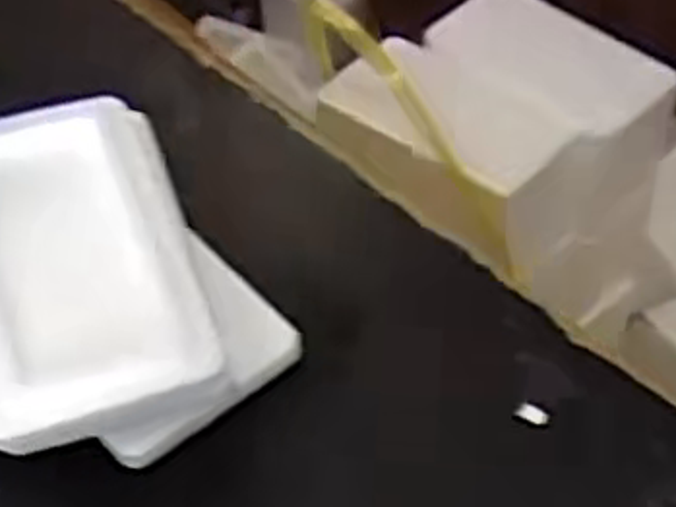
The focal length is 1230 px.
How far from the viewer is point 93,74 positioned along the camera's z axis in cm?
90.7

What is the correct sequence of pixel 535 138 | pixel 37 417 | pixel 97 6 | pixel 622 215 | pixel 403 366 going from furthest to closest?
pixel 622 215 > pixel 535 138 > pixel 97 6 > pixel 403 366 > pixel 37 417

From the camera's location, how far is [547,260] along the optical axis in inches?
46.80

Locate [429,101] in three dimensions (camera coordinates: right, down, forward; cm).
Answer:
(7.8, -13.0, 104.7)

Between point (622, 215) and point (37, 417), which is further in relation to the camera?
point (622, 215)

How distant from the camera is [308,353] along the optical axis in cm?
72.9

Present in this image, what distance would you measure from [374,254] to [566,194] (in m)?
0.40

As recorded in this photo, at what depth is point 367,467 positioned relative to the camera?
0.69m

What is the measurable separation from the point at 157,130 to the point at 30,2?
0.570 ft

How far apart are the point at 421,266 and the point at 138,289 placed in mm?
182

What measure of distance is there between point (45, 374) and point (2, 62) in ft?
1.17

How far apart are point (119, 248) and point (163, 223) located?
1.62 inches

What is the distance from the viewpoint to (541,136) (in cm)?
106.9

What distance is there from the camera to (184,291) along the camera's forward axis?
68.8 centimetres

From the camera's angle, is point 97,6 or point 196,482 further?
point 97,6

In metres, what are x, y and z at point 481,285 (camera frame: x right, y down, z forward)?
(0.089, 0.020, 0.756)

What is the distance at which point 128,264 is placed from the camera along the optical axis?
0.68 meters

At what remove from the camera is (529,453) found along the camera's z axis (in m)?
0.70

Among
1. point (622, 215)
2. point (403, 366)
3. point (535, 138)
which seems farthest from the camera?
point (622, 215)

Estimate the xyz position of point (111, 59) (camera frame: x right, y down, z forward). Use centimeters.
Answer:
(-16.2, -14.1, 90.9)

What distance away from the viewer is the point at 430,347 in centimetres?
72.9

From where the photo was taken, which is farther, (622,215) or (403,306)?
(622,215)

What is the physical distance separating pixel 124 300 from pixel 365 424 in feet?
0.50
